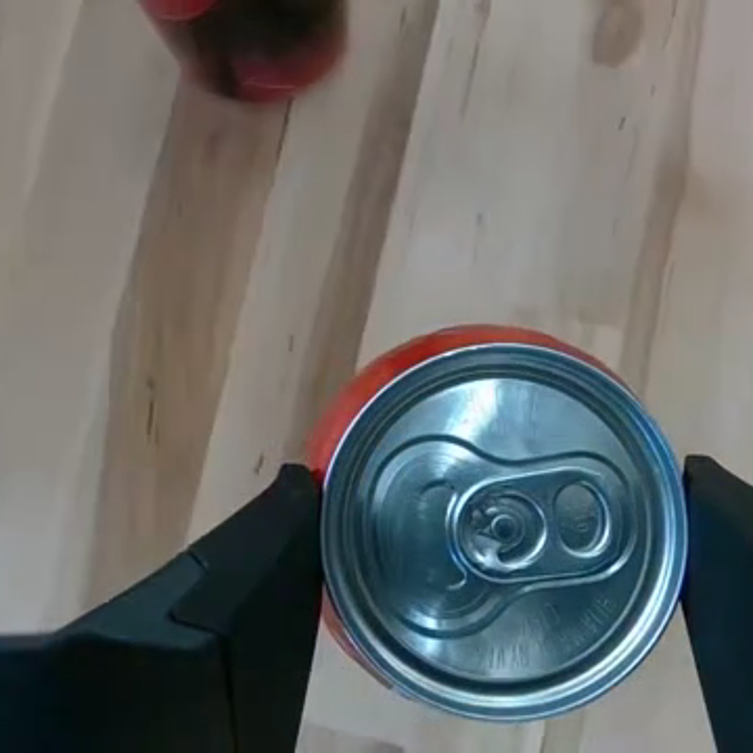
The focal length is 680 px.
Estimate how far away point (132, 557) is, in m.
0.23
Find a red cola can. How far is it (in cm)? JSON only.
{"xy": [258, 49], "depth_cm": 21.1}
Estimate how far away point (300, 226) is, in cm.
24.2
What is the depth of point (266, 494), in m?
0.09
